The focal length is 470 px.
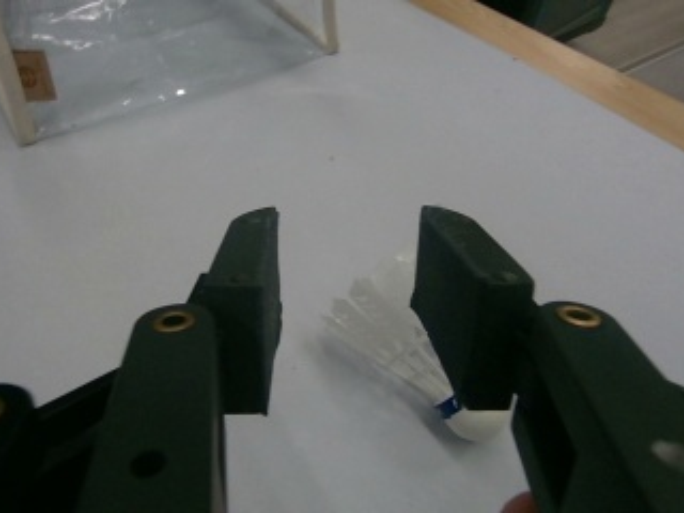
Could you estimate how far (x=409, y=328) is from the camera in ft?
0.607

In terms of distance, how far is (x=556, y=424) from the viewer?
70 millimetres

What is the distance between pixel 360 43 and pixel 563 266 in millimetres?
256

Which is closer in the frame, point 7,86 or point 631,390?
point 631,390

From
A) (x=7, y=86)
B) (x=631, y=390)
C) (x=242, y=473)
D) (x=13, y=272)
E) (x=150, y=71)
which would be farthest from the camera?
(x=150, y=71)

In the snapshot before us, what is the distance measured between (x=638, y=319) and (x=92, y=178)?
1.031 ft

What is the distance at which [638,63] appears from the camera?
1.799 metres

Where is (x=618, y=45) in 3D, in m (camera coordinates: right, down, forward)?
(1.082, -0.826, 1.873)

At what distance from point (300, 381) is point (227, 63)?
0.908ft

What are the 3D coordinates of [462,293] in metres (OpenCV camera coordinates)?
(0.022, 0.007, 0.087)

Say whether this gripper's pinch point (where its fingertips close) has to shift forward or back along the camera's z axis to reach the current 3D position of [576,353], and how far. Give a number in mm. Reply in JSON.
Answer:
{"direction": "back", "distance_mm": 45}

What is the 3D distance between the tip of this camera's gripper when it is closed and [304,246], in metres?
0.145

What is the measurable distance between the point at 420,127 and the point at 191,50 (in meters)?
0.204

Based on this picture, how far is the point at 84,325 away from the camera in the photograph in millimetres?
216

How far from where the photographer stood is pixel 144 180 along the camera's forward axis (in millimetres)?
280

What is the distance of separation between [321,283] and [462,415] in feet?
0.312

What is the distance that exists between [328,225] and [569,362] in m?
0.206

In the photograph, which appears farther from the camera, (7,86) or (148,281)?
(7,86)

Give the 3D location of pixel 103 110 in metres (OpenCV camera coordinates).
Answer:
(-0.170, -0.105, 0.321)

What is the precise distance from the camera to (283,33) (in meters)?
0.403

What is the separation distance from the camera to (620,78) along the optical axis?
42.7 centimetres

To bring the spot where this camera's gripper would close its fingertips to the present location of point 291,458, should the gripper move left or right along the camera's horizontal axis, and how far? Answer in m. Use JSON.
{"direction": "left", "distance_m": 0.023}

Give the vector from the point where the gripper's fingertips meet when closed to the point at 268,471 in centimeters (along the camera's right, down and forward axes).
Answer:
(-3.2, 7.9, 7.0)

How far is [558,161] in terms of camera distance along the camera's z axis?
1.031 feet

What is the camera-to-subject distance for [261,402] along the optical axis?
0.265ft

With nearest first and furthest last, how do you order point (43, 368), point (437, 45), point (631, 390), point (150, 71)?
point (631, 390)
point (43, 368)
point (150, 71)
point (437, 45)

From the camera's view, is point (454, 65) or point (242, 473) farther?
point (454, 65)
